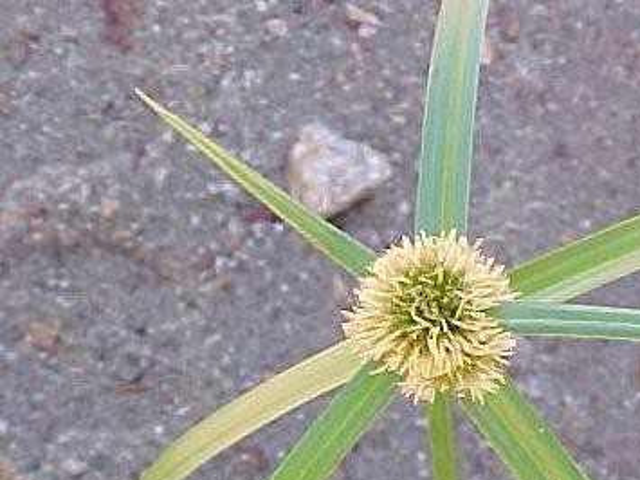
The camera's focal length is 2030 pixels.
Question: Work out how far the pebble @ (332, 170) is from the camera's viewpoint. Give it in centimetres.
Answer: 24.9 cm

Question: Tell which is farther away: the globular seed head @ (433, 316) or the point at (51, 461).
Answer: the point at (51, 461)

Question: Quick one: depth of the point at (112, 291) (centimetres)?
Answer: 24.5 cm

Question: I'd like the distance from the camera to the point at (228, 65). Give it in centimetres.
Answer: 26.0 cm

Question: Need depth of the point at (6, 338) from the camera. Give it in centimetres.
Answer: 24.0 cm

